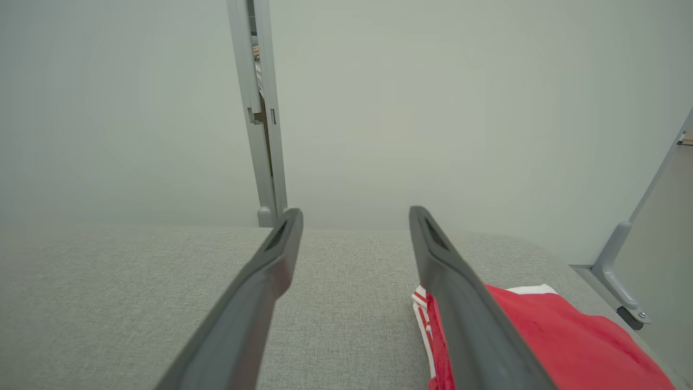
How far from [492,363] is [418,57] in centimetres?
60.3

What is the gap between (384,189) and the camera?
689 millimetres

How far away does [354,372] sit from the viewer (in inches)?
9.01

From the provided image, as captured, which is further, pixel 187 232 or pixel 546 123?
pixel 546 123

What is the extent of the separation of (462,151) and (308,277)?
495 mm

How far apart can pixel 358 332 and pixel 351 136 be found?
0.457 metres

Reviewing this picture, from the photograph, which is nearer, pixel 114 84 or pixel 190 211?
pixel 114 84

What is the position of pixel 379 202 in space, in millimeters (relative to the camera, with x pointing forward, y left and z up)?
(707, -88, -28)

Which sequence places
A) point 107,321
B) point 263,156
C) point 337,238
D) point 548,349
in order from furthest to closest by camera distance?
point 263,156
point 337,238
point 107,321
point 548,349

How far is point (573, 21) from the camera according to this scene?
51.2 cm

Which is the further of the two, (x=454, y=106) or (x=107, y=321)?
(x=454, y=106)

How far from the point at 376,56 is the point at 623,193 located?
742mm

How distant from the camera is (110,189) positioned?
2.328ft

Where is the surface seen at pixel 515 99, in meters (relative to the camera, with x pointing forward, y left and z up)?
(0.583, -0.376, 0.204)

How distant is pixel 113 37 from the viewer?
53.6cm

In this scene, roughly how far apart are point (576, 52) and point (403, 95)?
36.8cm

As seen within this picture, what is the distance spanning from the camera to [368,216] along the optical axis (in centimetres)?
72.6

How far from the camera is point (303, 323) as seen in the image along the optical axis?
26.8 cm

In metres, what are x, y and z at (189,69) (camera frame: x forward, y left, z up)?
(0.567, 0.340, 0.264)

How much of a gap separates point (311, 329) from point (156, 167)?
646 millimetres

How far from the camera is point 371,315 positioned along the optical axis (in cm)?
28.0

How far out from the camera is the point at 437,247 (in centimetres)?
8.4

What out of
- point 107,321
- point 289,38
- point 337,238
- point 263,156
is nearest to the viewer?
point 107,321
